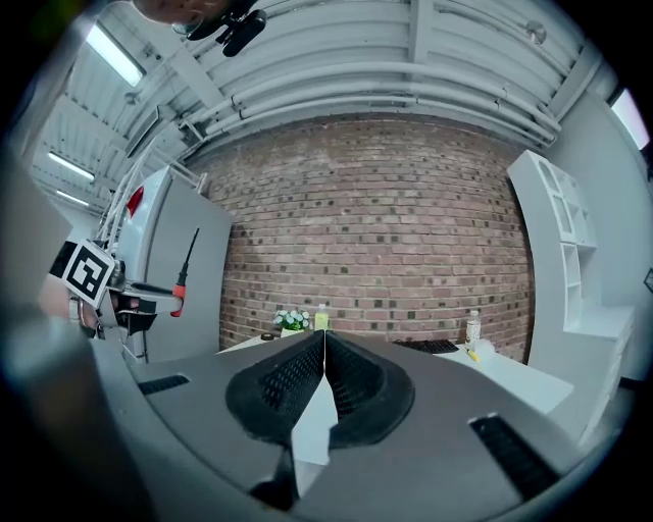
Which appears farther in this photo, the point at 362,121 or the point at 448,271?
the point at 362,121

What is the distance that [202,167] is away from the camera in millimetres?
1304

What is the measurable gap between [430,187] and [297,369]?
1113 mm

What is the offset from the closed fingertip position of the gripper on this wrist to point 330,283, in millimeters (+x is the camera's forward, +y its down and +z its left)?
(715, 88, -24)

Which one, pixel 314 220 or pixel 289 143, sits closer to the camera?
pixel 314 220

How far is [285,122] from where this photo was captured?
45.97 inches

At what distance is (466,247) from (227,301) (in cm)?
154.8

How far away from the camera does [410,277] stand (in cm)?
74.8

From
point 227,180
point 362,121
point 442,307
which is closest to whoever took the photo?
point 442,307

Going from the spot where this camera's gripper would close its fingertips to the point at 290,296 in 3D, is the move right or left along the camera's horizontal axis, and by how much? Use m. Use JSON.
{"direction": "left", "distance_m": 0.202}

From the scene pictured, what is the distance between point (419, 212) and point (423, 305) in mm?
522

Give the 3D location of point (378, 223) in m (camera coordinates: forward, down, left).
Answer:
(0.833, -0.192, -0.288)

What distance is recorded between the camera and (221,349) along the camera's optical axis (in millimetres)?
864

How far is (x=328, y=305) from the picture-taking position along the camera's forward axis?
2.632 feet

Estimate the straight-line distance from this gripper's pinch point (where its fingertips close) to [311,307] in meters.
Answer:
0.75

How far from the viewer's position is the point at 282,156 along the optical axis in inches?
42.01

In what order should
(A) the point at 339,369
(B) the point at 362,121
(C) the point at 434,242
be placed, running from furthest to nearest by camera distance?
(B) the point at 362,121
(C) the point at 434,242
(A) the point at 339,369

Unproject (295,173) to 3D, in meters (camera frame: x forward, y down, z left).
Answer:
(1.004, -0.599, 0.225)

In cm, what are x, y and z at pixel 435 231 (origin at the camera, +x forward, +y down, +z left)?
(76.3, -14.7, -61.3)

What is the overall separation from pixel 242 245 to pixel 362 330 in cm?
92.6

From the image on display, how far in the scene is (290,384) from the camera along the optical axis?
0.222 ft

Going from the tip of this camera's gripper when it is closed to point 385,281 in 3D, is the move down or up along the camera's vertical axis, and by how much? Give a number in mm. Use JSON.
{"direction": "down", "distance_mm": 73}

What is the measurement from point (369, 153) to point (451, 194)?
60.7 cm

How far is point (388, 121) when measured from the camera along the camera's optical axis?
96.4 centimetres

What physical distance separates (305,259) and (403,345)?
2.265 ft

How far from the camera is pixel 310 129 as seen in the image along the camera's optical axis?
1078 mm

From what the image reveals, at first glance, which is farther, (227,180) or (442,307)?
(227,180)
